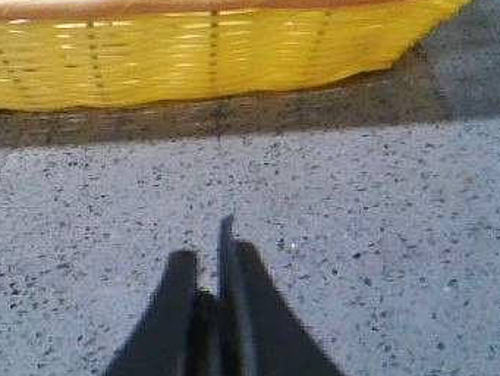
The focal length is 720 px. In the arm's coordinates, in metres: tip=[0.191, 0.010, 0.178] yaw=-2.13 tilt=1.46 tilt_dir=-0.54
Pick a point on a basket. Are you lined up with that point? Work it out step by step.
Basket: pixel (145, 50)
Going straight down, the gripper lands: below the image
Error right in the image ≈ -0.029 m
Error up in the image ≈ 0.168 m
Image right, in the arm's axes = (cos(yaw), sin(yaw)) = (cos(-2.13), sin(-2.13)) = (-0.531, -0.848)
Image up, in the arm's axes = (-sin(yaw), cos(yaw)) = (0.848, -0.531)
Move = error right * image right + error up * image up = -0.029 * (-0.531, -0.848) + 0.168 * (0.848, -0.531) = (0.158, -0.065) m
New position = tip + move = (0.191, 0.010) + (0.158, -0.065) = (0.349, -0.055) m
Distance to move = sqrt(0.158^2 + (-0.065)^2) = 0.171 m
Lined up (within 0.02 m)? 0.171 >= 0.02, so no
